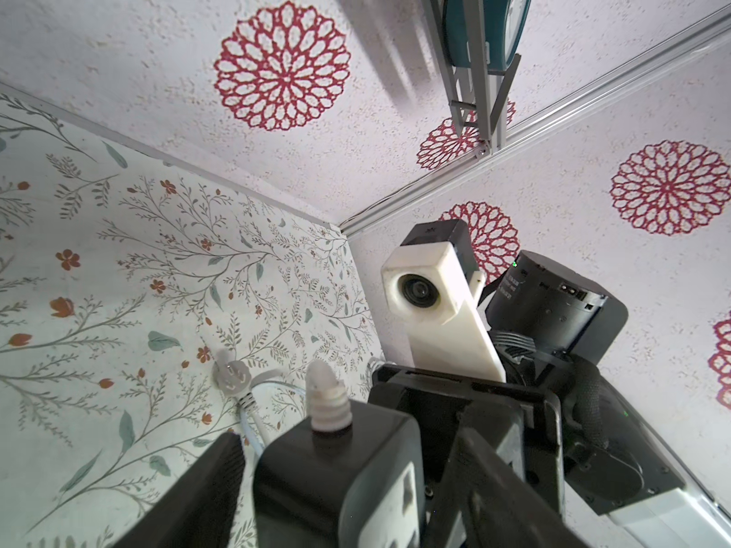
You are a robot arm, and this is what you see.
Estimate depth: the surface at (367, 196). Give it in cm. Roughly is fine. Spell it out. Answer: Seventy-five centimetres.
What's the distance to the surface at (163, 467) from the camera position? Give it in cm. Roughly is fine. Spell it out. Answer: Twenty-five centimetres.
The surface at (362, 371) — depth? Give it in cm. Roughly is fine. Spell it out. Answer: Fifty-nine centimetres.
The surface at (642, 495) and the surface at (341, 128): which one is nearer to the camera? Answer: The surface at (642, 495).
I want to know how far the surface at (163, 467) is from the surface at (642, 495). Give it in cm. Roughly is fine. Spell it out. Answer: Thirty-four centimetres.
